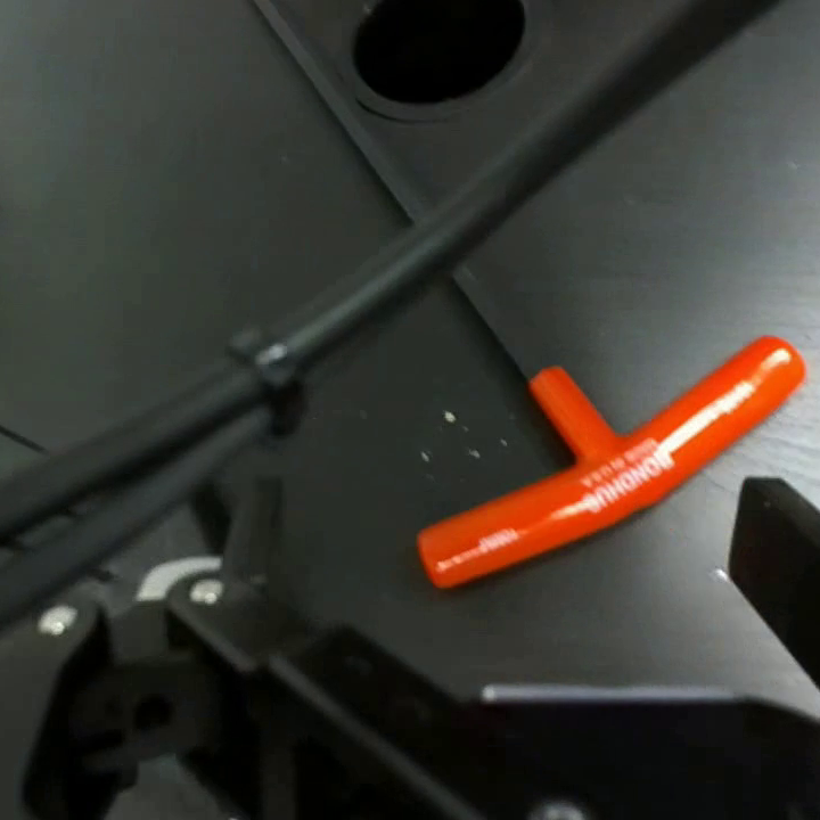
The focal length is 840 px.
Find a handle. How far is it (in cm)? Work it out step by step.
Position in the image: (597, 493)
Edge pixels: (430, 578), (803, 366)
Size in the image = √((803 - 430)² + (578 - 366)²) = 429 px
Real size ≈ 13.1 cm
Distance = focal length × real size / size in the image = 840 × 13.1 / 429 = 25.7 cm
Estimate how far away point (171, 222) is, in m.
0.348
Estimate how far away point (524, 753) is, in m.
0.078
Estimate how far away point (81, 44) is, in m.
0.397
